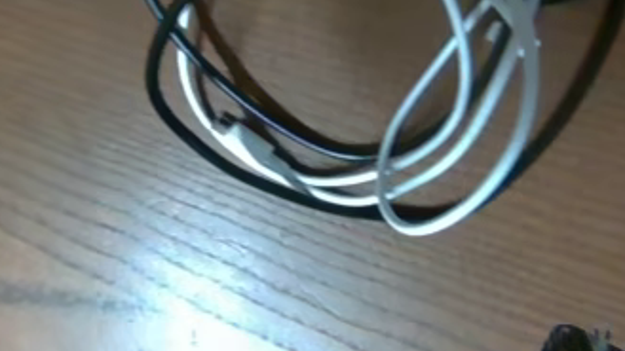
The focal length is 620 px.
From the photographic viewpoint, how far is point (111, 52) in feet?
0.736

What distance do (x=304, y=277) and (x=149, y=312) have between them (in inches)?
2.54

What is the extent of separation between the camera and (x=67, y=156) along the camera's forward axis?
0.233 meters

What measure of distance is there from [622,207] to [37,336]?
0.224m

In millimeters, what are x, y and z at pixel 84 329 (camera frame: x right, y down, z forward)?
(-94, 64, 243)

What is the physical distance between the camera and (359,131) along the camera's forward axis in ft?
0.718

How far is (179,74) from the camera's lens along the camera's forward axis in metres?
0.224

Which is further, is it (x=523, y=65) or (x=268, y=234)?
(x=268, y=234)

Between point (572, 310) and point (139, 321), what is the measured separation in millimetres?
156

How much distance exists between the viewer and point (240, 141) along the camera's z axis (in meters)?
0.219

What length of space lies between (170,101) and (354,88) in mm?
67

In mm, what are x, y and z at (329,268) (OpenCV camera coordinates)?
(5, 34, 228)

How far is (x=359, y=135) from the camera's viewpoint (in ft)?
0.719

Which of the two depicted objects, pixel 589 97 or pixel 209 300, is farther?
pixel 209 300

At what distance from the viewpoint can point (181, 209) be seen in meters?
0.231

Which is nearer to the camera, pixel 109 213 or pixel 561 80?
pixel 561 80

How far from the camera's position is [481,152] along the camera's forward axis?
0.216 m

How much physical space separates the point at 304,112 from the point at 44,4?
0.109 metres

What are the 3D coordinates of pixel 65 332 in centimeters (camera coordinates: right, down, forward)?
(-10.3, 6.6, 24.5)

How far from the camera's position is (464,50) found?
20.4 cm

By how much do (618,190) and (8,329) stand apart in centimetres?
23.7
